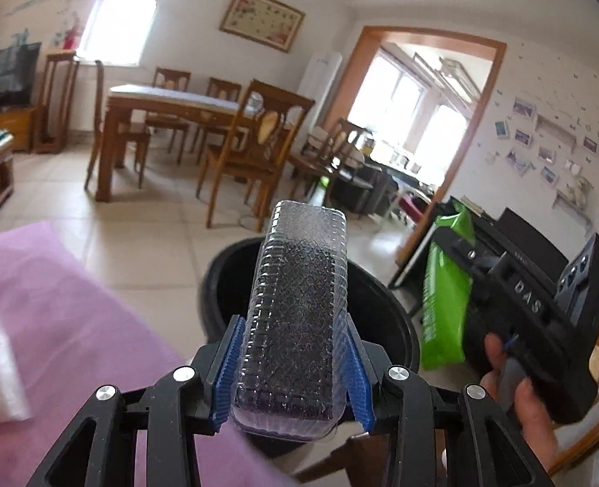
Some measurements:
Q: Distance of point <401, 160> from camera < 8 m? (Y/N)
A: Y
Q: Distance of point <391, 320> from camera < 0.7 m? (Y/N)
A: Y
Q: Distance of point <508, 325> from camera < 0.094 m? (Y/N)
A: N
